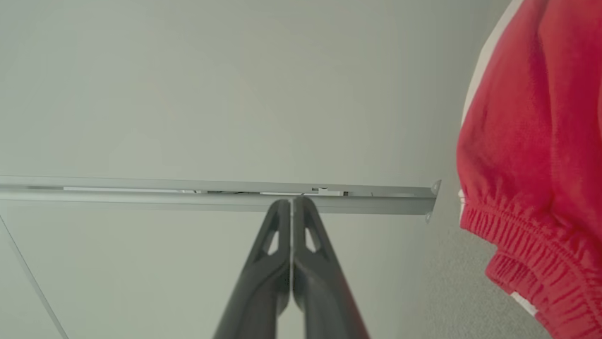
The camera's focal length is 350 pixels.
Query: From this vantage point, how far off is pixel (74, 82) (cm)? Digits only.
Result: 62.5
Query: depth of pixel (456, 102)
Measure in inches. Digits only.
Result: 25.3
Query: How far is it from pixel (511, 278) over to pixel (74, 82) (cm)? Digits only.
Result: 72.3
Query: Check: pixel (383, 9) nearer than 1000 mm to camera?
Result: Yep
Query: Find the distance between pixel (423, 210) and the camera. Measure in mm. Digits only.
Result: 767
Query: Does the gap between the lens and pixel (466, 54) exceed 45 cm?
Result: Yep
